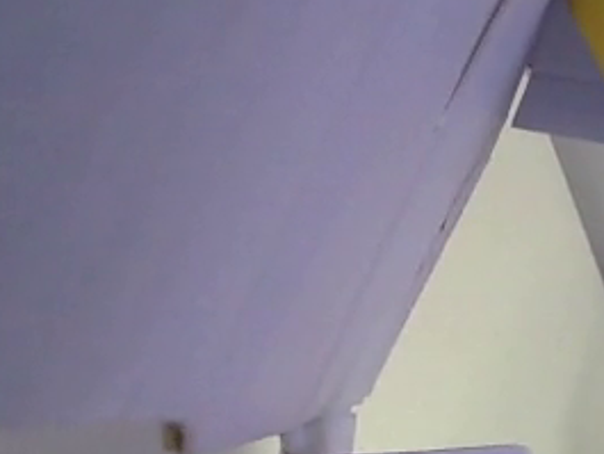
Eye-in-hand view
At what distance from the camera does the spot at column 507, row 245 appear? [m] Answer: It's about 0.551 m away.
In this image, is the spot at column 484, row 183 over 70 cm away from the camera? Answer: No.
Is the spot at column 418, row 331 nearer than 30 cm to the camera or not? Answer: No.
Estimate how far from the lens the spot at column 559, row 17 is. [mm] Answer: Close to 184 mm.
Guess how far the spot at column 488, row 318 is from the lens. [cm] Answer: 49.1 cm or so.
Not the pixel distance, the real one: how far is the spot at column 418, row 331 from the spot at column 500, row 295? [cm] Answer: It's about 12.1 cm.
